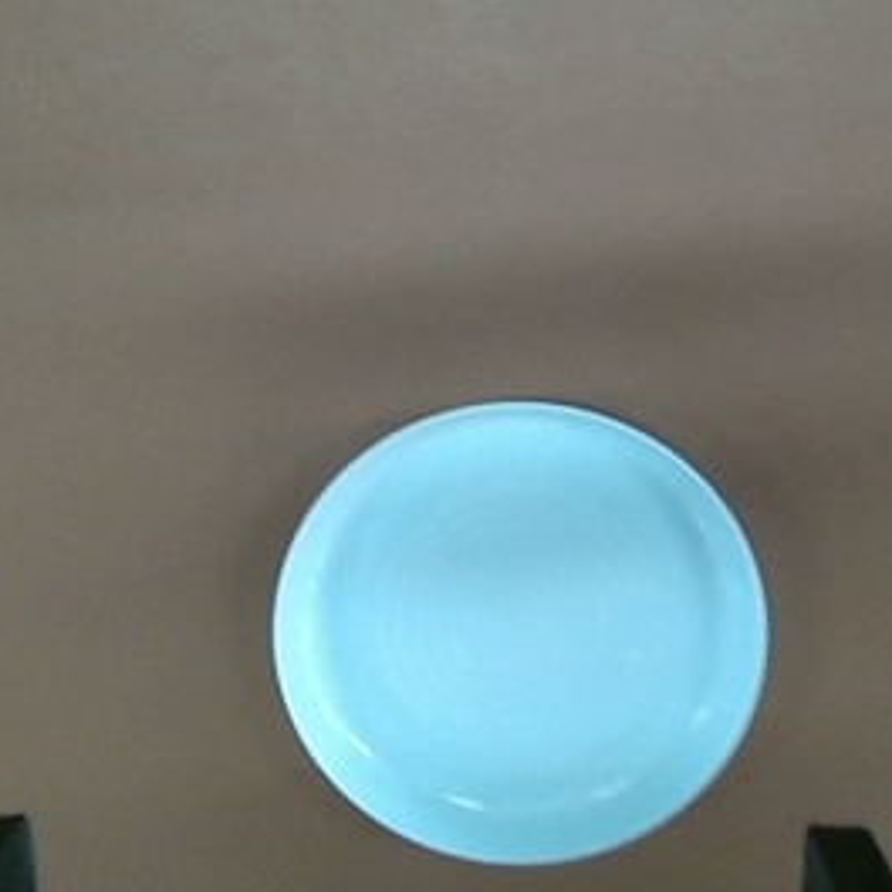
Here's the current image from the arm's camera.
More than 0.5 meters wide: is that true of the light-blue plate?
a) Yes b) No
b
